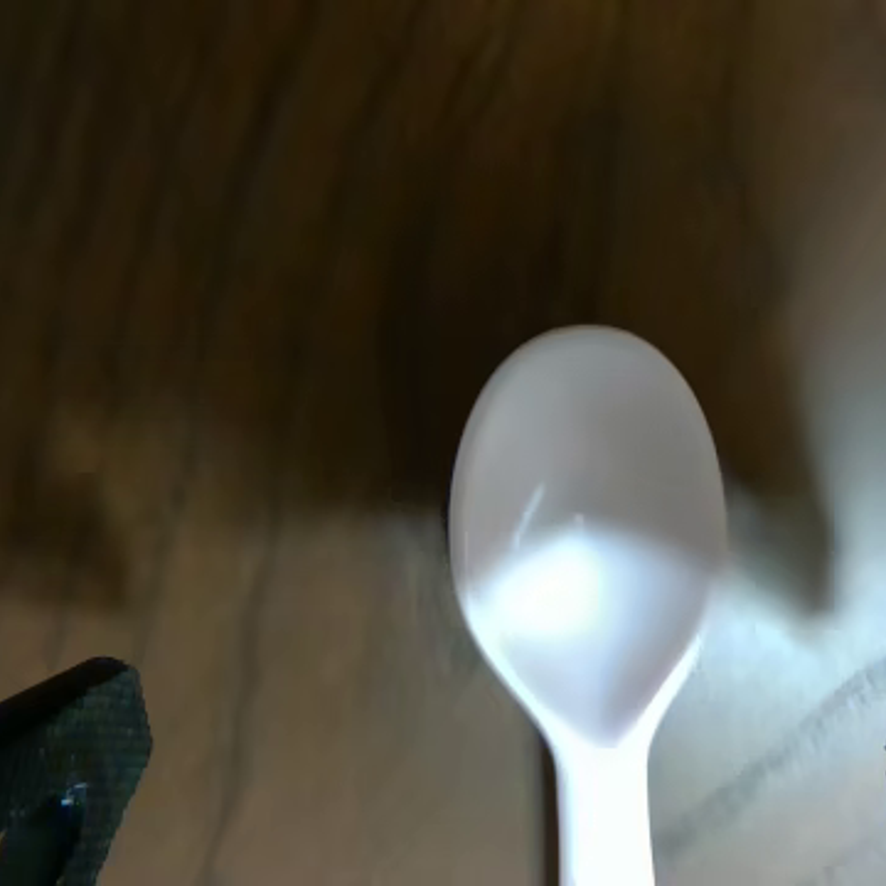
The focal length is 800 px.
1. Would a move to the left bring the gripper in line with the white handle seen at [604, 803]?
Nope.
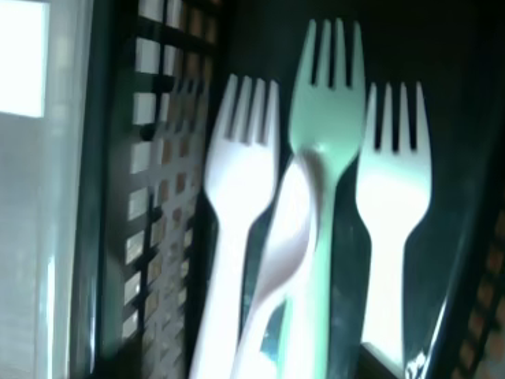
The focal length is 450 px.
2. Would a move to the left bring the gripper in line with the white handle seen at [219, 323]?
Yep.
